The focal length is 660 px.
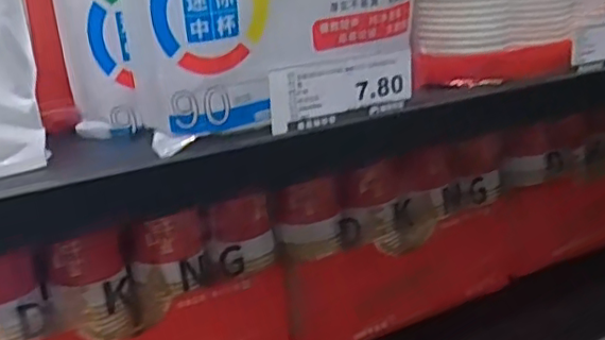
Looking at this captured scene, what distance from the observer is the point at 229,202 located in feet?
1.924

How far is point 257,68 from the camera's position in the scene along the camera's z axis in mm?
369

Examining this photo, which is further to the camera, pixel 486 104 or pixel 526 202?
pixel 526 202

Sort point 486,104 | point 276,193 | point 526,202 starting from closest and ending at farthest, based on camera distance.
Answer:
point 276,193, point 486,104, point 526,202

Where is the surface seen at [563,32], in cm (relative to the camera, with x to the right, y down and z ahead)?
(19.6, -10.3, 49.2)

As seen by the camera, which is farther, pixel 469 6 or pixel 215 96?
pixel 469 6

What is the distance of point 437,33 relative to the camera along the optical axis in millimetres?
469

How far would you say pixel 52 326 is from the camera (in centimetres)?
53.2

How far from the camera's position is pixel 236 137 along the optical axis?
0.379m

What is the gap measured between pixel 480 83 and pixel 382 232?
0.227 meters

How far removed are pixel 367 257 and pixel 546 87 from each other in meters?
0.289

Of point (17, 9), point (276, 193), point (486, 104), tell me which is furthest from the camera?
point (486, 104)

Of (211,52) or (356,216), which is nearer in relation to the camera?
(211,52)

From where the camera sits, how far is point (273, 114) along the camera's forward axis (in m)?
0.381

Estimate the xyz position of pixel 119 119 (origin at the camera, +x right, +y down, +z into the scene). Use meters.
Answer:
(-0.110, -0.030, 0.395)

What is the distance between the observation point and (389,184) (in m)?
0.655

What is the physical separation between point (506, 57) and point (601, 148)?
1.297 ft

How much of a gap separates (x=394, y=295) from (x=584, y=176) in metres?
0.309

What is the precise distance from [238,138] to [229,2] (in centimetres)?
7.8

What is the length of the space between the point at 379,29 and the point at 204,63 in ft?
0.375

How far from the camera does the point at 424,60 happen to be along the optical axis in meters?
0.474

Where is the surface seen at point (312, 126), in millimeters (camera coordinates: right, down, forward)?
(6, -26, 394)

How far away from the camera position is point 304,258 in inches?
24.66
